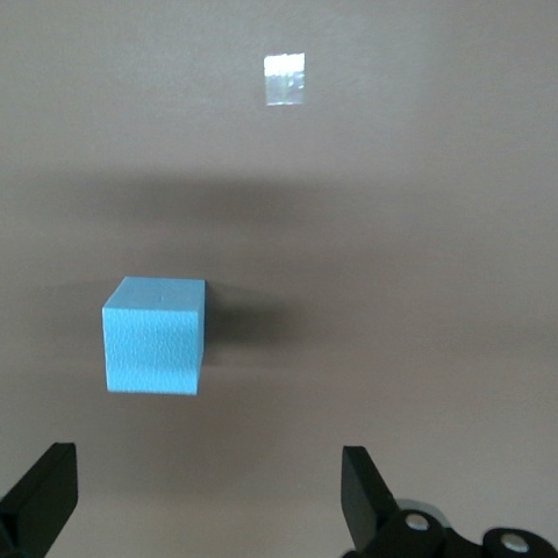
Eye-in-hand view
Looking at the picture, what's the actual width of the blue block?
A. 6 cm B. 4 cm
A. 6 cm
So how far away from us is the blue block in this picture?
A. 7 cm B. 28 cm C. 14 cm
B. 28 cm
